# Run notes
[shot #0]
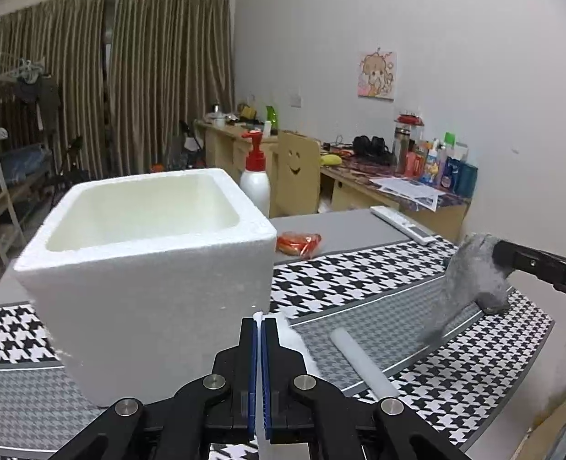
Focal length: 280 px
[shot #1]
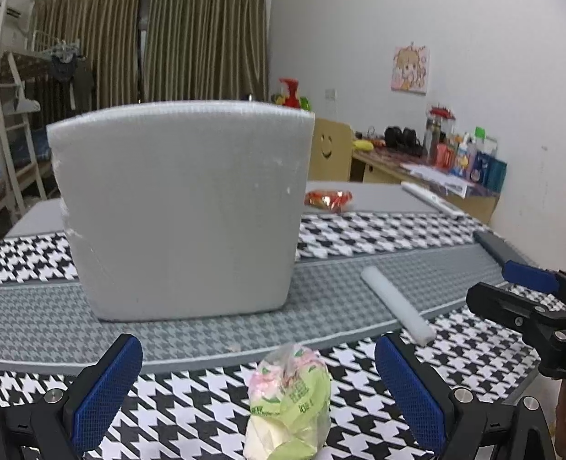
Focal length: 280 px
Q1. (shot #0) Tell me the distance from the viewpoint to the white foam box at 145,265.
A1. Looks like 14.5 cm.

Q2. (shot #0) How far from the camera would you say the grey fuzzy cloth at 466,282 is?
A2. Around 17.9 cm.

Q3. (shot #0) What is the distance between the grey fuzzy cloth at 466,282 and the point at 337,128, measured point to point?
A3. Somewhere around 185.7 cm.

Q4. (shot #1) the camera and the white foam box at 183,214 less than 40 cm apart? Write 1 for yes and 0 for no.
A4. 1

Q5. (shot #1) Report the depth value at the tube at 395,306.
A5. Depth: 24.8 cm.

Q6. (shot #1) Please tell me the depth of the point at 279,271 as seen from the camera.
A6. 21.7 cm, roughly.

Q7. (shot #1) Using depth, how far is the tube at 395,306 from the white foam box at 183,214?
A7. Close to 20.5 cm.

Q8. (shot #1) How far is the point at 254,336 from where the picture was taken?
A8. That's 20.8 cm.

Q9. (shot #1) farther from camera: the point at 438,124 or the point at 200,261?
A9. The point at 438,124, I'd say.

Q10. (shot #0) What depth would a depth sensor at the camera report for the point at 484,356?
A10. Looks like 28.1 cm.

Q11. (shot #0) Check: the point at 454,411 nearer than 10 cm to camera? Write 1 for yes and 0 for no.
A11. 0

